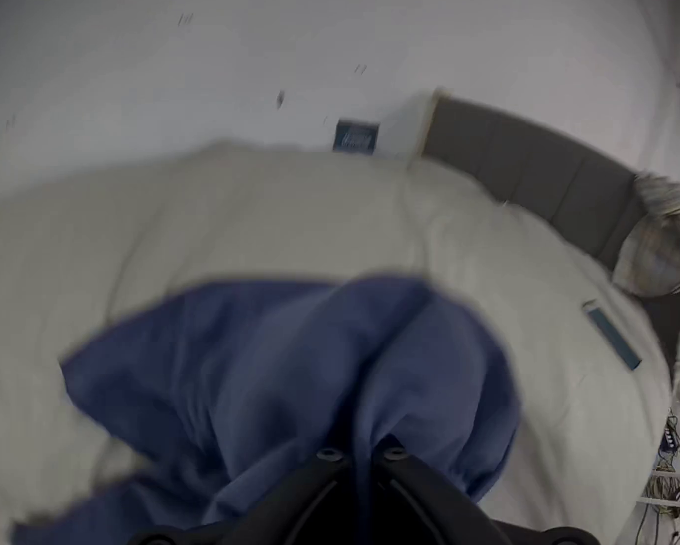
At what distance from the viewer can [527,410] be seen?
0.200m

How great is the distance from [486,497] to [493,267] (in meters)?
0.326

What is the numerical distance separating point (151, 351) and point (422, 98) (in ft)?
4.038

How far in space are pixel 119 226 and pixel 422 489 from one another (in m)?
0.407

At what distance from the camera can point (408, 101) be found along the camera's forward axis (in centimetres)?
99.9

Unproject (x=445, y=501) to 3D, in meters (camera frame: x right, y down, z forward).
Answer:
(0.026, 0.058, 0.052)

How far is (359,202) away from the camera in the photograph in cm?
45.5

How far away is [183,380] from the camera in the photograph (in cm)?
16.1

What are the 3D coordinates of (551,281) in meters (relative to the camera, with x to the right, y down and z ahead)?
(0.367, 0.004, 0.401)

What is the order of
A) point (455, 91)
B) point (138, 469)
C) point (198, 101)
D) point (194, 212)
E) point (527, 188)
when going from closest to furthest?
point (138, 469)
point (194, 212)
point (527, 188)
point (198, 101)
point (455, 91)

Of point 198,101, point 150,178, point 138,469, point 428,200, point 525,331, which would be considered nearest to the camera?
point 138,469

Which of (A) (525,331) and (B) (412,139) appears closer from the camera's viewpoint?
(A) (525,331)

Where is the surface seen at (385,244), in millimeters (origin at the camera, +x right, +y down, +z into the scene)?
(59, -37, 363)

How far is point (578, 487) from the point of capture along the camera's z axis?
0.441ft

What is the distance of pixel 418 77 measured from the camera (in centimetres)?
94.0

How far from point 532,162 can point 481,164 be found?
185mm

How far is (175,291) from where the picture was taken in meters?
0.234

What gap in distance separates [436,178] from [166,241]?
621 millimetres

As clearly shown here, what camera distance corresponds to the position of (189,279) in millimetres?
250

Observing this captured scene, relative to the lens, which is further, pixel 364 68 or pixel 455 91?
pixel 455 91

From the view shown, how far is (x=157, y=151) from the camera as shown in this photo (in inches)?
29.86

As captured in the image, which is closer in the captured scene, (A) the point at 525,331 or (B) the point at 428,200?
(A) the point at 525,331

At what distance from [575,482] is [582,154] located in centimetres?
72.3
